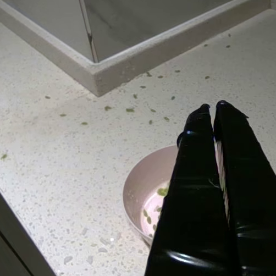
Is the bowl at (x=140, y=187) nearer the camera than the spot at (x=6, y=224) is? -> Yes.
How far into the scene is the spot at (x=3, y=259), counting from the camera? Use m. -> Approx. 0.631 m.
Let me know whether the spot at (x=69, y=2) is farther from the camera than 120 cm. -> No.
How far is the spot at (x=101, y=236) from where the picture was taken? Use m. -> Approx. 0.361 m.
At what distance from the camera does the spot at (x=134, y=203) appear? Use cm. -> Approx. 36.4 cm.
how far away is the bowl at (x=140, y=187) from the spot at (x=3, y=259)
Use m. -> Approx. 0.375 m.
